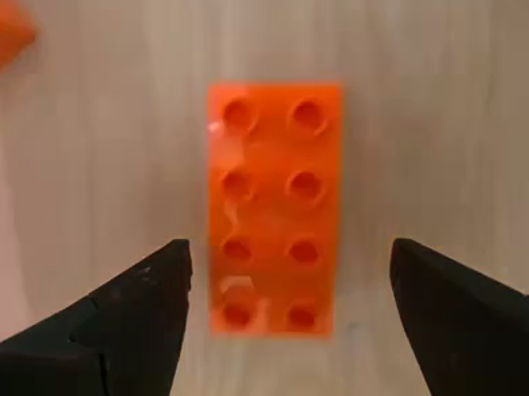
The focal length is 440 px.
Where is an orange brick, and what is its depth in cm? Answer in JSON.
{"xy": [274, 207], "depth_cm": 10.3}
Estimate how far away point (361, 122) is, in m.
0.12
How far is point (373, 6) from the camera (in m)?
0.12
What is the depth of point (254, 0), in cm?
11.7
